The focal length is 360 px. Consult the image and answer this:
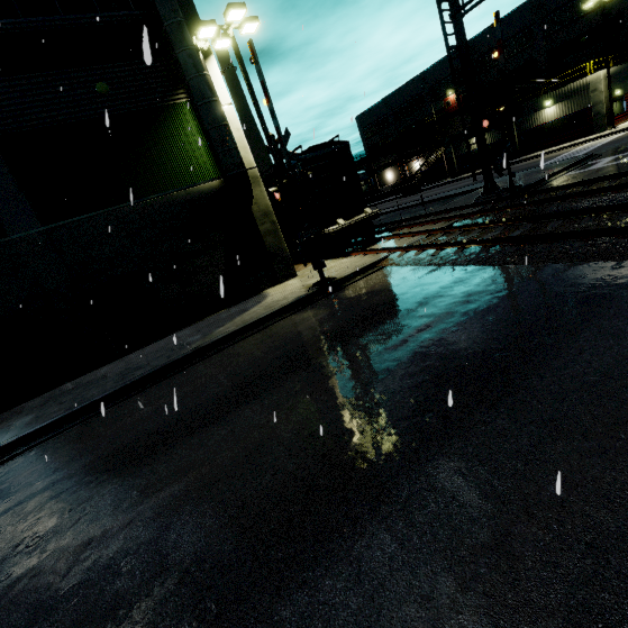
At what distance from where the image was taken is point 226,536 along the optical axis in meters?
3.84

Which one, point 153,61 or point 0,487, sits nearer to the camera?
point 0,487

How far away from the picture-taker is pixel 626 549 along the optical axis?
7.86 feet

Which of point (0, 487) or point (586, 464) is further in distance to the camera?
point (0, 487)

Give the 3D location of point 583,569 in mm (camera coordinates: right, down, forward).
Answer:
(1866, 1763, 2386)

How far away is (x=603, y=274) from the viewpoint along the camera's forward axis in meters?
6.43

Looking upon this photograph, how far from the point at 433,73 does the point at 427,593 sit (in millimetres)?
62710

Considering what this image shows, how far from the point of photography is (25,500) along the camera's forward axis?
6263 millimetres

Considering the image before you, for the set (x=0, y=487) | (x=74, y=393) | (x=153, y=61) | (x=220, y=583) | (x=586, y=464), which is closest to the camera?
(x=586, y=464)

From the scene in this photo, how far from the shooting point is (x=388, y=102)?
59.4 metres

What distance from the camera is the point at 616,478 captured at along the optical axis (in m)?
2.89

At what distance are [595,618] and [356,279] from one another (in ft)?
36.5

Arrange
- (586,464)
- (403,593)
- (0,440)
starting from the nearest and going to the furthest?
(403,593) → (586,464) → (0,440)

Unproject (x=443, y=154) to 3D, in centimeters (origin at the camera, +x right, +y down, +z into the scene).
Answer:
(1984, -2435, 5512)

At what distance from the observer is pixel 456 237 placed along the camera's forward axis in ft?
42.2

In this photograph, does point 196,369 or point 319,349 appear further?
point 196,369

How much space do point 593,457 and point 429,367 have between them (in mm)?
2578

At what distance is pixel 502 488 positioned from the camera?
10.4 feet

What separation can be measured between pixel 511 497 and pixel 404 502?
948 mm

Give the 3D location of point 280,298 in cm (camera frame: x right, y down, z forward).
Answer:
(-123, -57, 1342)

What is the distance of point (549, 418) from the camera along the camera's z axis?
374 cm

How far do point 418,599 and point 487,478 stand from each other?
4.20 ft

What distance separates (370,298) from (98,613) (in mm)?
8436
